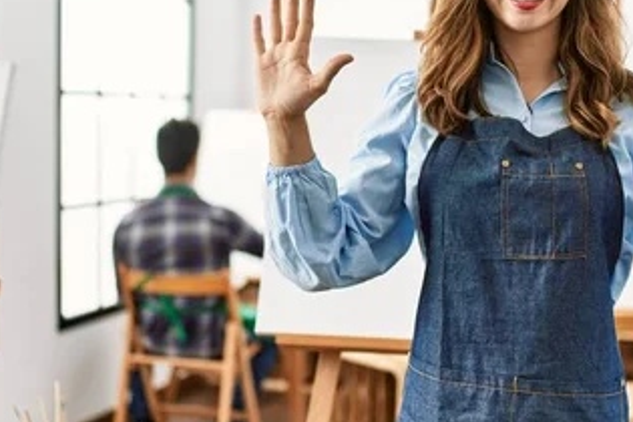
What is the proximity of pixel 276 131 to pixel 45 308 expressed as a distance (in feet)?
10.5

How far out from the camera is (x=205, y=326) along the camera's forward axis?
4.49 metres

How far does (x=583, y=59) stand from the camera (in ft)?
5.41

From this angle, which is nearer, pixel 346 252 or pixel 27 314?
pixel 346 252

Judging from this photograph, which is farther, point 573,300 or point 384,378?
point 384,378

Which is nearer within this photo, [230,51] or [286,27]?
[286,27]

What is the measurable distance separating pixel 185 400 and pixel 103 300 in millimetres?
667

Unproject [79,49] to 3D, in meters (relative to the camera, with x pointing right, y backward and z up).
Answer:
(-0.94, -4.95, 0.64)

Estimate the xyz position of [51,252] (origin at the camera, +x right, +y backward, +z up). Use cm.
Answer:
(-99, -464, -15)

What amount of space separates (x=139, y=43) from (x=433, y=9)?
3.91 meters

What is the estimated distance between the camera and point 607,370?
5.37ft

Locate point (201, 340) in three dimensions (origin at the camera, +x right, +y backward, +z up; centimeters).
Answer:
(-41, -450, -47)

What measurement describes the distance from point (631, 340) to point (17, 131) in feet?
8.38

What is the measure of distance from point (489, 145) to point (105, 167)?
378cm

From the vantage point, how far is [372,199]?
170cm

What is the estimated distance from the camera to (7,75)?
2.91 m

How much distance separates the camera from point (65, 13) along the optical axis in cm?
482

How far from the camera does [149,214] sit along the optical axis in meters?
4.47

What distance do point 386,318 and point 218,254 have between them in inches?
80.3

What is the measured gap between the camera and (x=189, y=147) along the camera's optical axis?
14.9ft

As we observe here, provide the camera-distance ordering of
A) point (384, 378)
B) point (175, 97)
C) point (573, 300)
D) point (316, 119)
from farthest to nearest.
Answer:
point (175, 97) → point (384, 378) → point (316, 119) → point (573, 300)

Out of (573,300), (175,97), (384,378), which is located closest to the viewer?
(573,300)

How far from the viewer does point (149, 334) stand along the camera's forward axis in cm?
453
